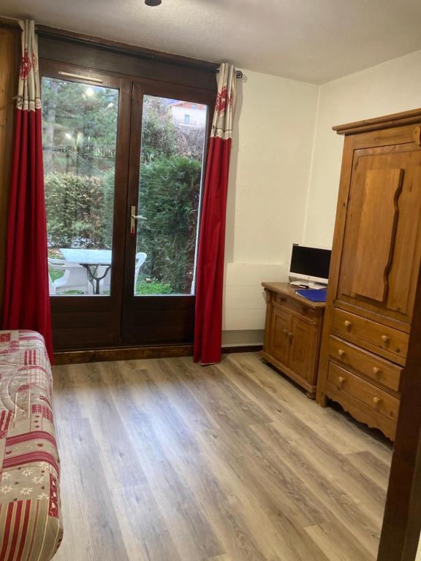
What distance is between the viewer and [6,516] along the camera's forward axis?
1164 millimetres

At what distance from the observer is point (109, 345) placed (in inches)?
145

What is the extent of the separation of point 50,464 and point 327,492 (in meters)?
1.38

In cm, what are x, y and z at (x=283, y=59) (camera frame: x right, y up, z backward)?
(56, 169, -336)

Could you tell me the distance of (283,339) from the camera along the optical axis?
3.59m

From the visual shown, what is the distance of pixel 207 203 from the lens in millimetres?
3611

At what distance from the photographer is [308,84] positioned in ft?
12.8

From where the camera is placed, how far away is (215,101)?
364 centimetres

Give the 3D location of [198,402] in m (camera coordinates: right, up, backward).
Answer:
(-0.08, -0.85, -3.03)

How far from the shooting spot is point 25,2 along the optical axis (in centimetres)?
272

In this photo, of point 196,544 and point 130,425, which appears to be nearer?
point 196,544

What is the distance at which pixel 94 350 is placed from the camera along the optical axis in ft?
11.9

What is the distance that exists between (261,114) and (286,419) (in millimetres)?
2543

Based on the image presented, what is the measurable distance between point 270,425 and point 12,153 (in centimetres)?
258

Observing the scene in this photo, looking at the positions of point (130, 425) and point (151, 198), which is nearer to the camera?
point (130, 425)

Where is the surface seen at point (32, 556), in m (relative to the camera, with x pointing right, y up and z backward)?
(-0.48, -0.74, -1.18)

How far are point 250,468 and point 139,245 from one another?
6.70 feet

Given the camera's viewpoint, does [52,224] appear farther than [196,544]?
Yes

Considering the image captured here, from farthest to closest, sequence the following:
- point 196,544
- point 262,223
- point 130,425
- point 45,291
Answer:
1. point 262,223
2. point 45,291
3. point 130,425
4. point 196,544

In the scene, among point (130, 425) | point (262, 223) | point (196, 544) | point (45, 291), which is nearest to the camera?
point (196, 544)

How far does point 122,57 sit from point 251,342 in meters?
2.67

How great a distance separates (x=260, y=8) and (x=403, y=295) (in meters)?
1.84

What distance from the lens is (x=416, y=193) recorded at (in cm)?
238
